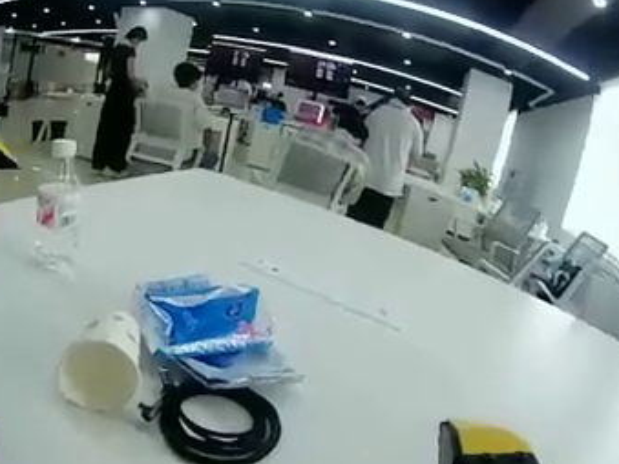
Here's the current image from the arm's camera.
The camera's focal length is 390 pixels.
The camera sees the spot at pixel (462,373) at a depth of 41 cm.
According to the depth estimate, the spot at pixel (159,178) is 72 cm from the camera.
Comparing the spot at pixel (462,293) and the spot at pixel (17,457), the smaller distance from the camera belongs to the spot at pixel (17,457).
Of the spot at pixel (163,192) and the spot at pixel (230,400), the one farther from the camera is the spot at pixel (163,192).
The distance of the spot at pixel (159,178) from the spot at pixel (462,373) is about 64 cm.
